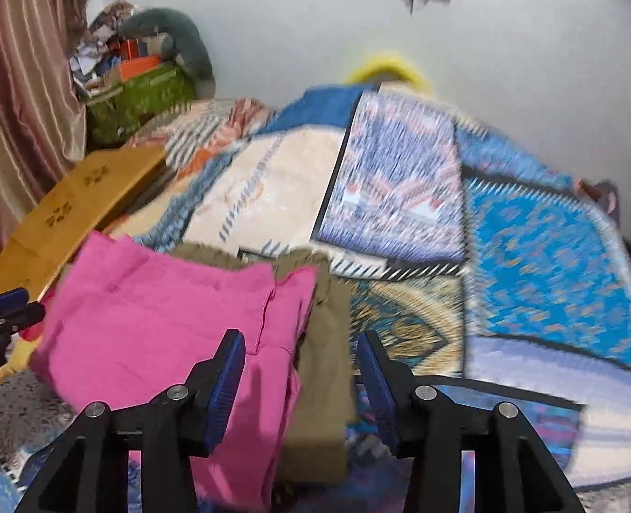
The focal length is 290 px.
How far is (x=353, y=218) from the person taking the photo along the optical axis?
328 millimetres

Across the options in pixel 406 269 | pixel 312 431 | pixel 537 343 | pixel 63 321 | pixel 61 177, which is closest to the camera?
pixel 312 431

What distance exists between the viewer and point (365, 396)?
6.24 inches

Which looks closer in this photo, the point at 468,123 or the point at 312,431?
the point at 312,431

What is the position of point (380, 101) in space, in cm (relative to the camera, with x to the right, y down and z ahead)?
(11.2, -26.2, 43.0)

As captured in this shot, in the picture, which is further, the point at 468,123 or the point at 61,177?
the point at 61,177

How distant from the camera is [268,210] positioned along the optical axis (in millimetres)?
338

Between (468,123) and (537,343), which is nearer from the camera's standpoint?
(537,343)

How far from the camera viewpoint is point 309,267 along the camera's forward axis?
0.222 metres

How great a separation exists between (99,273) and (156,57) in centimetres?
139.4

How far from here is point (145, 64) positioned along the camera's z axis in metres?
0.960

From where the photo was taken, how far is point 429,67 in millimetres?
943

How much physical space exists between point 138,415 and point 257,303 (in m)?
0.134

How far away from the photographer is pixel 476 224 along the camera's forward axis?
0.300 m

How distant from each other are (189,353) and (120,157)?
2.138ft

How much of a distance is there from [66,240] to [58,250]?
27 mm

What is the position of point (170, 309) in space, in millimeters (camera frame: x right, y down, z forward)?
(-111, 40, 198)

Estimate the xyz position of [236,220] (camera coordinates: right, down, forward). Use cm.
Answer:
(-9.4, -4.3, 33.3)

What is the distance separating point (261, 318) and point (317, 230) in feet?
0.515

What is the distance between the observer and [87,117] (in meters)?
1.041

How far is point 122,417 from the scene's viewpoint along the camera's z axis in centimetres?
6.0

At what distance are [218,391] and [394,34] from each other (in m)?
1.299

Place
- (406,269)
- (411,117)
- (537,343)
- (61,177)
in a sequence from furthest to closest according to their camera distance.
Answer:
1. (61,177)
2. (411,117)
3. (406,269)
4. (537,343)
